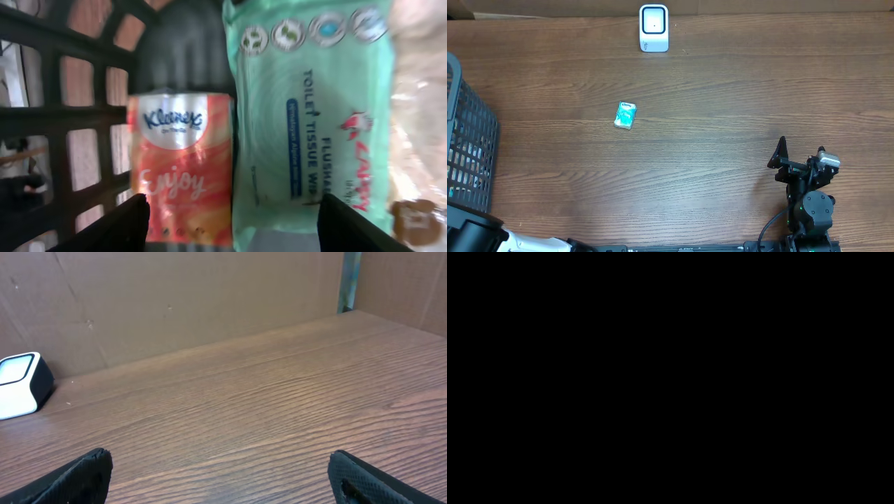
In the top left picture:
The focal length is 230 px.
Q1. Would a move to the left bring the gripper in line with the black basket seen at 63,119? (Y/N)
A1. Y

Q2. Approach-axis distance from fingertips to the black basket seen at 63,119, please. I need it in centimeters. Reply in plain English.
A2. In the gripper's forward direction, the gap from the tips to the black basket seen at 63,119 measures 1.0 cm.

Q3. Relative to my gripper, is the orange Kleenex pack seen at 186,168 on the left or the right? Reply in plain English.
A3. Relative to the end effector, the orange Kleenex pack seen at 186,168 falls on the left.

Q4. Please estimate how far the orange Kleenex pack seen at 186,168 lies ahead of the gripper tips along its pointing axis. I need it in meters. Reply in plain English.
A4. The fingertips would draw level with the orange Kleenex pack seen at 186,168 after a forward move of 0.019 m.

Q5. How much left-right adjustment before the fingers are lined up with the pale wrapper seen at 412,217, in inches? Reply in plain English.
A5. Measured left/right from the fingertips, the pale wrapper seen at 412,217 sits 3.5 in to the right.

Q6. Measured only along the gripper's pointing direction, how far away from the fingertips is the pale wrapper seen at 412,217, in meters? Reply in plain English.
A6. The approach depth from the fingertips to the pale wrapper seen at 412,217 is about 0.006 m.

